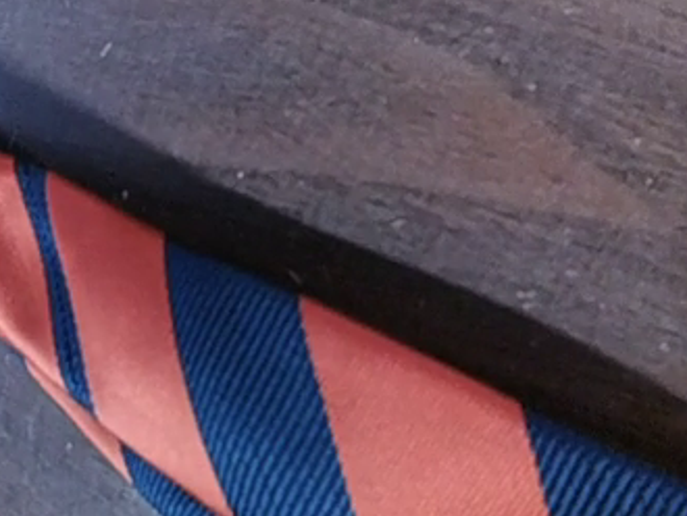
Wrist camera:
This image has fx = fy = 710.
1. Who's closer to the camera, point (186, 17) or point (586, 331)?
Point (586, 331)
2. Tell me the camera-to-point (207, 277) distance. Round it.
9 cm
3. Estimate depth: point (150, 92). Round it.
13 cm
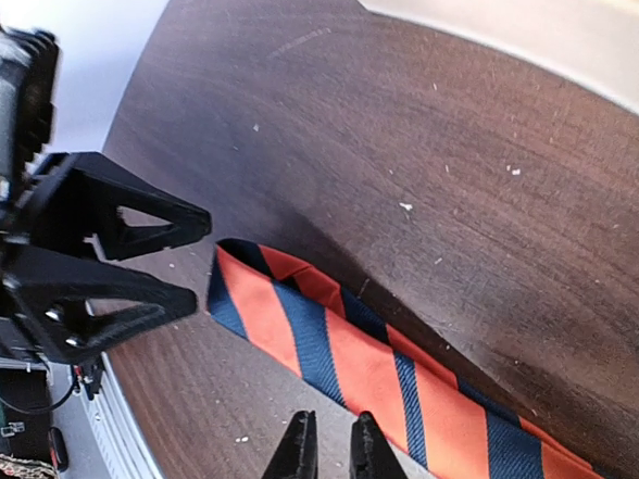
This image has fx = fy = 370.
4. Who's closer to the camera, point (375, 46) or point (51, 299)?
Point (51, 299)
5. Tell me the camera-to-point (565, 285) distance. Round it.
11 cm
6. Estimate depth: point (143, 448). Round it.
28 cm
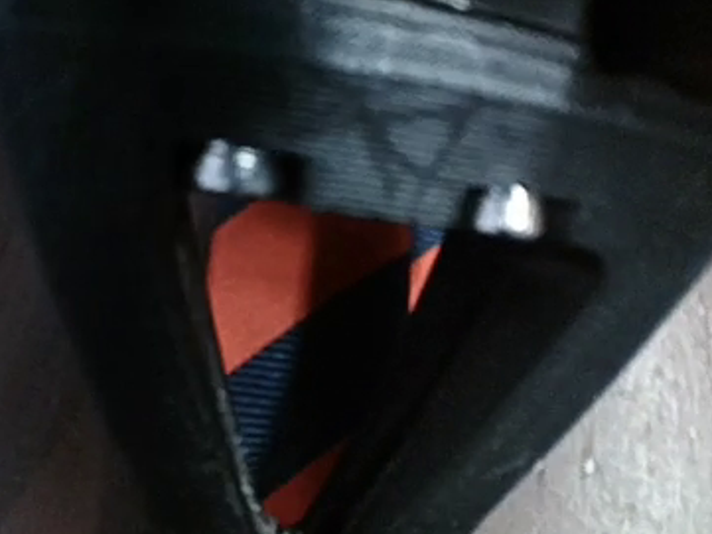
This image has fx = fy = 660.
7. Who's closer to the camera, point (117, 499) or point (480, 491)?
Point (480, 491)
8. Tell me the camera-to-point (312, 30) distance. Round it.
4 cm
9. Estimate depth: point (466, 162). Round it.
5 cm
